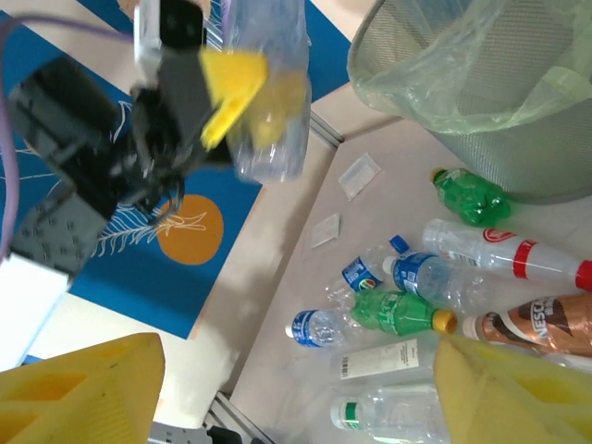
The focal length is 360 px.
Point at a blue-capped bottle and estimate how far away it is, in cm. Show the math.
Position in the image: (364, 273)
Edge pixels: (330, 300), (394, 251)
Size in the image = √((394 - 330)² + (300 - 251)²) = 81 px
Physical size ≈ 13.4 cm
Depth = focal length × physical size / size in the image = 360 × 13.4 / 81 = 59.6 cm
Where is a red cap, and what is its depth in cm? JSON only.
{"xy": [585, 272], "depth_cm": 36.0}
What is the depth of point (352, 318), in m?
0.574
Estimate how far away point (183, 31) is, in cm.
26.8
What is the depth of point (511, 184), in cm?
44.2
